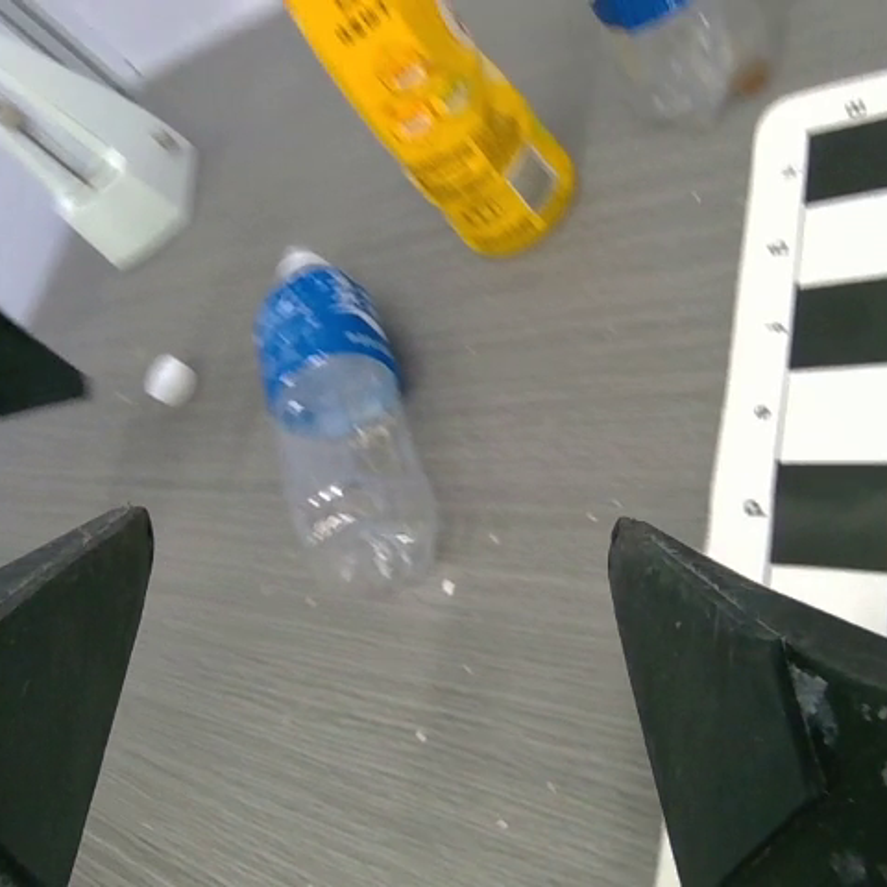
Q1. Would shoving the white cap near (170,377) rightward bring it closer to the middle of the picture?
A1. yes

Q2. Approaching the white cap near (170,377) to sweep it apart from the bottle near (355,485): come at it from the right or left, in camera terms?
A2. right

